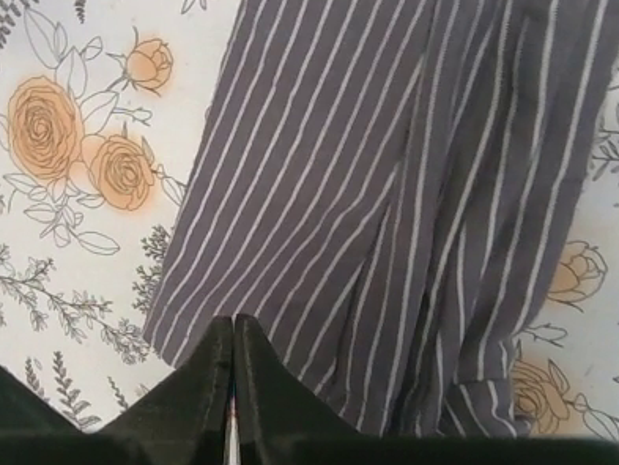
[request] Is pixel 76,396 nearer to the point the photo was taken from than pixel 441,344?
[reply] no
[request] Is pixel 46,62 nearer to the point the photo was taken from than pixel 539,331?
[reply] no
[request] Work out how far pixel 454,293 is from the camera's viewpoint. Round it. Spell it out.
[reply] sixteen centimetres
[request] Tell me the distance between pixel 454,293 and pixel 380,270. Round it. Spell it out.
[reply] two centimetres
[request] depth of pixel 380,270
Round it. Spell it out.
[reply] sixteen centimetres
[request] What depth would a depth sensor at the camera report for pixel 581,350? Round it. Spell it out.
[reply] seventeen centimetres
